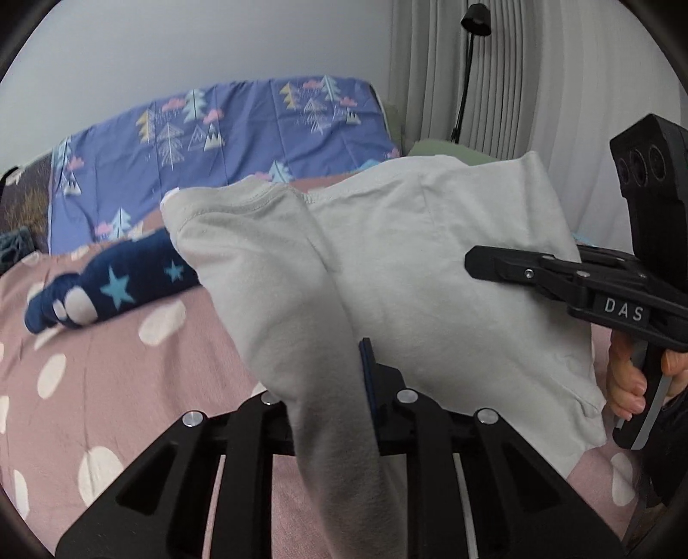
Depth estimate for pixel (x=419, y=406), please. 2.9 in
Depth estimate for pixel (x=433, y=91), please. 41.8 in
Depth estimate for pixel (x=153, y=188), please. 27.4 in
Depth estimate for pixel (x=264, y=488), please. 1.8 in
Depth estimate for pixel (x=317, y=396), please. 3.0 in
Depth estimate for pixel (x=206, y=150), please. 30.3 in
